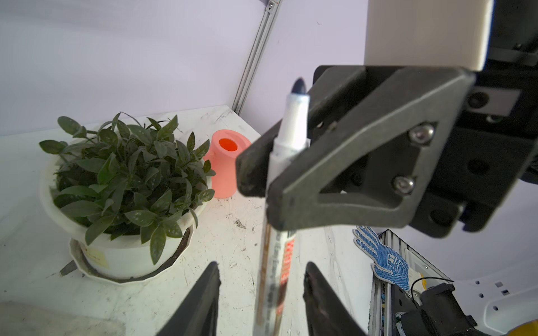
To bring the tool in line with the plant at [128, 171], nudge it left.
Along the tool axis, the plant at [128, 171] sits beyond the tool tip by 0.100 m.
